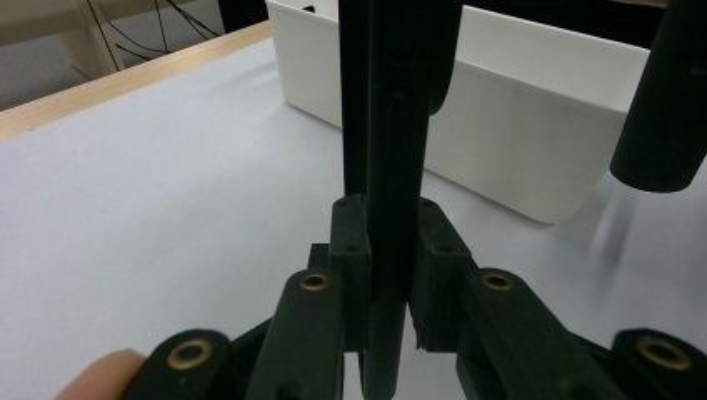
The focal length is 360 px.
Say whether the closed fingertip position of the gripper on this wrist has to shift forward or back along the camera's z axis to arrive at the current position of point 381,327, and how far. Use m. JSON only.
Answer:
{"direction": "back", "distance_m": 0.020}

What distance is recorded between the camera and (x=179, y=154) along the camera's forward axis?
0.29 meters

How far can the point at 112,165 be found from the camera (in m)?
0.28

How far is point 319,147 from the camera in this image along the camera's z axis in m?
0.31

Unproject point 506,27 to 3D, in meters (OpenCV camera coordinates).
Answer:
(0.127, -0.145, 0.300)

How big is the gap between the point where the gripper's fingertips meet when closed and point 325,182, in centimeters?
16.8

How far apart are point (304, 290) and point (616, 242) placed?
0.851 feet

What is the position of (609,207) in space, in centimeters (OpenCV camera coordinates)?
(19.3, 0.5, 27.1)

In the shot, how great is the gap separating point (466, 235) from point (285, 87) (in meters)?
0.21

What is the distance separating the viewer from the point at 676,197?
28.2cm

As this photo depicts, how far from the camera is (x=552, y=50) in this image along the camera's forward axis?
284 mm

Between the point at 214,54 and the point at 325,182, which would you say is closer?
the point at 325,182

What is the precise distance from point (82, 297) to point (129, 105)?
0.693 feet

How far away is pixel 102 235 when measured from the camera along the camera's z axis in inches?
9.08

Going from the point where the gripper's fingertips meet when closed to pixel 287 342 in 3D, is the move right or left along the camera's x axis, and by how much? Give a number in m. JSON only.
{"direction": "left", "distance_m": 0.020}

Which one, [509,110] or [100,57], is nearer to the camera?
[509,110]

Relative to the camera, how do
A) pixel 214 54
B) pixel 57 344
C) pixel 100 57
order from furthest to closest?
pixel 100 57 > pixel 214 54 > pixel 57 344

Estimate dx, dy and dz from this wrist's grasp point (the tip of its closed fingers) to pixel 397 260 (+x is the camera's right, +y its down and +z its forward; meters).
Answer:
(0.001, 0.007, -0.028)

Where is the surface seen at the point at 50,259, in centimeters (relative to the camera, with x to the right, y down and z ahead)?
(-18.3, 3.5, 21.7)

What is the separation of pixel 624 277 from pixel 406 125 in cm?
23.2

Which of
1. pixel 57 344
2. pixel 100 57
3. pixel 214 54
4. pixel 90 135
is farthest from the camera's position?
pixel 100 57

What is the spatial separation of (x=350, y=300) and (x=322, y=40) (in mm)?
244

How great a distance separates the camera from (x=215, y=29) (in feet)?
5.96

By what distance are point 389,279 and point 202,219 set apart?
19.4 centimetres

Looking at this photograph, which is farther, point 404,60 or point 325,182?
point 325,182

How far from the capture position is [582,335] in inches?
7.76

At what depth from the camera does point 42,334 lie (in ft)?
0.60
